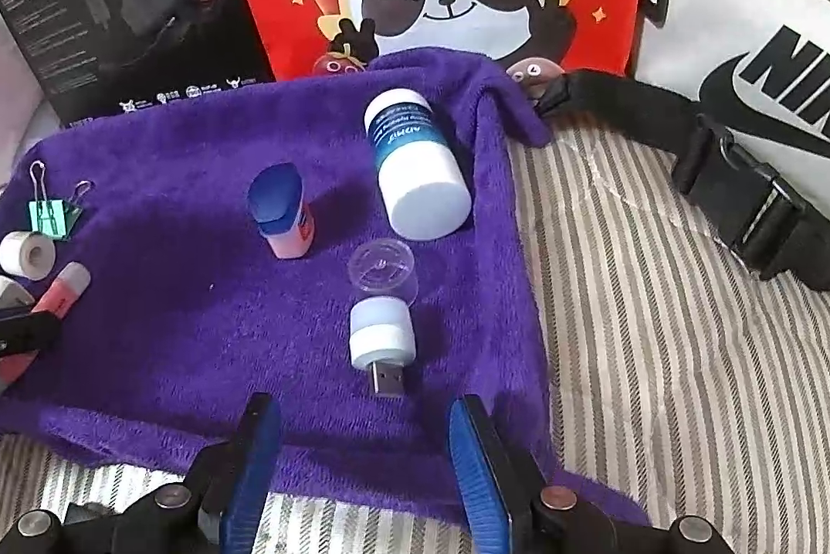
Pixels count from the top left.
Which one would be bigger if you held them side by side, the bottle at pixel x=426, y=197 or the blue lid? -> The bottle
In image coordinates, is the blue lid located right or left of the bottle? -> Left
